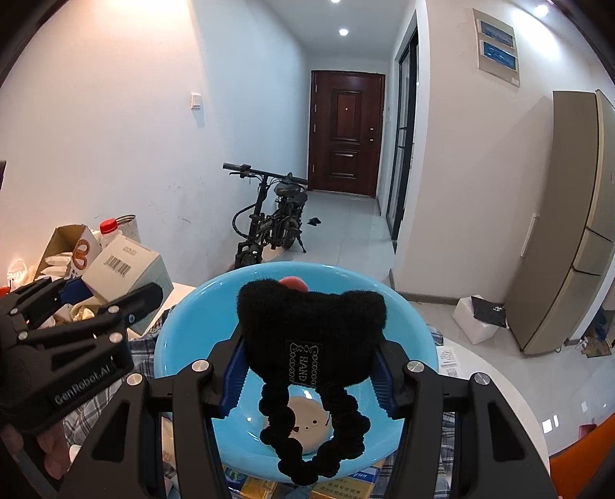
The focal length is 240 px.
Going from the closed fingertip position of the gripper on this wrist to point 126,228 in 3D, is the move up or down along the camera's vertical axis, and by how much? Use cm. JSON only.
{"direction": "up", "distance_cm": 10.0}

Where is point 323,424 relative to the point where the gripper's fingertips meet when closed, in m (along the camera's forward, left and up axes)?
(0.090, -0.016, -0.151)

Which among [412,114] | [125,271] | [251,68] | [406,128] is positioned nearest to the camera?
[125,271]

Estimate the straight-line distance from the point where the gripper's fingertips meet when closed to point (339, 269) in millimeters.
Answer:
229

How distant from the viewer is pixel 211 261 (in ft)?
4.908

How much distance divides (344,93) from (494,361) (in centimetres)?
386.4

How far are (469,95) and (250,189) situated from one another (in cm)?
177.1

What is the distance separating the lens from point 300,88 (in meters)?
2.584

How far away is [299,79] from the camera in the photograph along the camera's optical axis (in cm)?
248.4

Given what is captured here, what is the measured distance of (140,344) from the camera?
28.4 cm

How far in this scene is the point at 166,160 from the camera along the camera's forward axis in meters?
0.923

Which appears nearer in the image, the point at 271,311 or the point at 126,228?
the point at 271,311

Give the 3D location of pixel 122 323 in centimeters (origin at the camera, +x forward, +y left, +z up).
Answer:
(9.2, 9.7, -3.4)

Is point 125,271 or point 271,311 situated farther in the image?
point 125,271

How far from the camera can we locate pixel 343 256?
2.103m

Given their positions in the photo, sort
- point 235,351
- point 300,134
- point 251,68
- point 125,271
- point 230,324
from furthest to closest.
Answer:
point 300,134 → point 251,68 → point 230,324 → point 125,271 → point 235,351

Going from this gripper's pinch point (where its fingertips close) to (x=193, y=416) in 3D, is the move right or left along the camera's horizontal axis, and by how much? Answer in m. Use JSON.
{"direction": "left", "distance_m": 0.033}

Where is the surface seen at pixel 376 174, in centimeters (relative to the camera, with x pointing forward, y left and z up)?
(356.8, -113.1, 137.7)

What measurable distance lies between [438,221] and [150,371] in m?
1.474

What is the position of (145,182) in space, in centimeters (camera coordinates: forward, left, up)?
(82.8, 72.1, 34.1)

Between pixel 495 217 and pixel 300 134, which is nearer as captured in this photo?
pixel 495 217

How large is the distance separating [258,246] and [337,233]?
137.3cm

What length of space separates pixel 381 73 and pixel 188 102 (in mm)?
3222

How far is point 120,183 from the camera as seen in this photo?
692 millimetres

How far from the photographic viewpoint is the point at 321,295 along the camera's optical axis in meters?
0.100

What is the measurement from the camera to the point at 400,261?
1524 mm

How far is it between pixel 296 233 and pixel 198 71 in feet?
4.601
